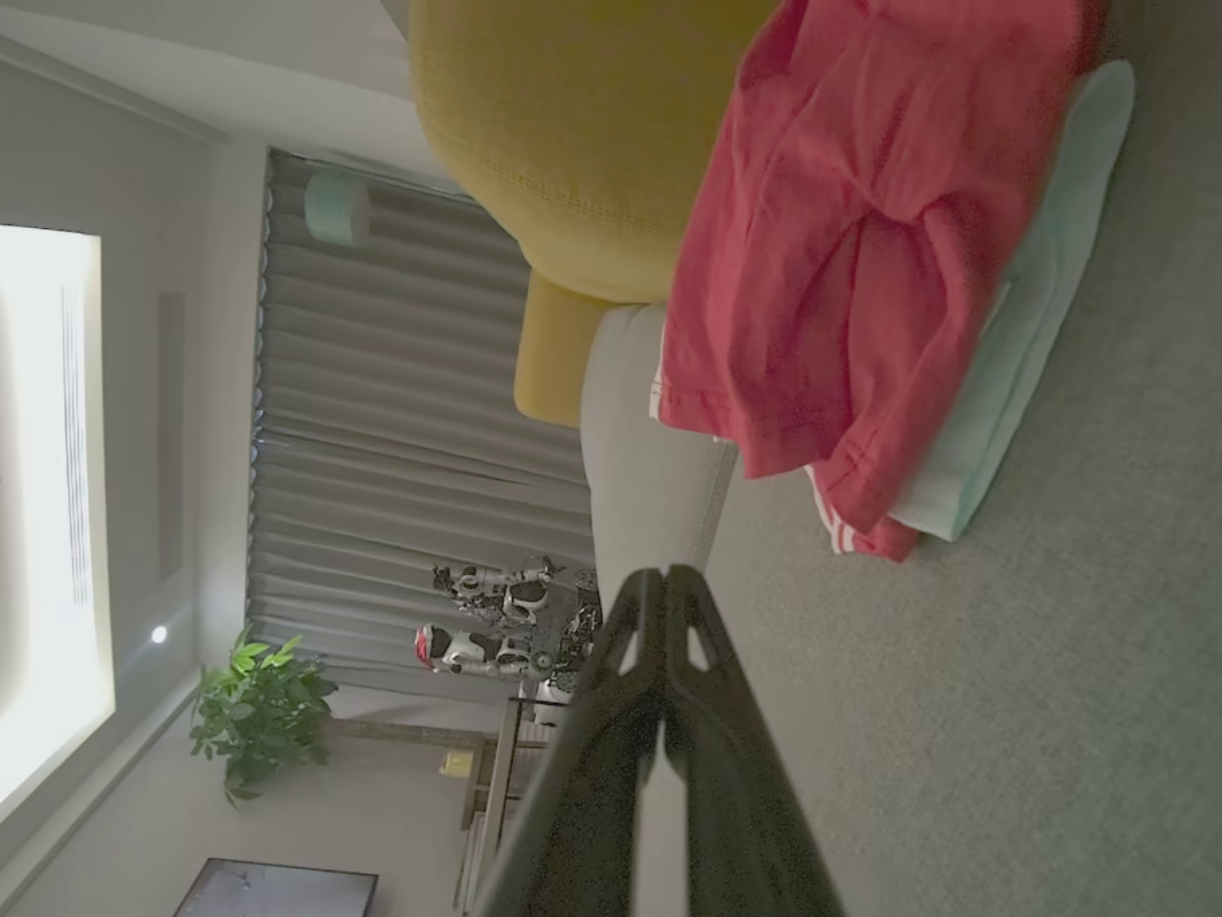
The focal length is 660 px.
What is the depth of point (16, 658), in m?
2.43
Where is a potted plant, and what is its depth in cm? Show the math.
Position in the image: (261, 712)
Edges: (205, 756), (322, 666)
Size in pixels = √((322 − 205)² + (756 − 666)²) = 148 px
Real size ≈ 71.3 cm
Distance = focal length × real size / size in pixels = 660 × 71.3 / 148 = 318.0 cm
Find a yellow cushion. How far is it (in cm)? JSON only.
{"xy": [559, 326], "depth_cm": 282.2}
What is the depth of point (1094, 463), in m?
0.16
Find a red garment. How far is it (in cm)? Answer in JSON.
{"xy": [893, 122], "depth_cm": 16.4}
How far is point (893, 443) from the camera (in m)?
0.18
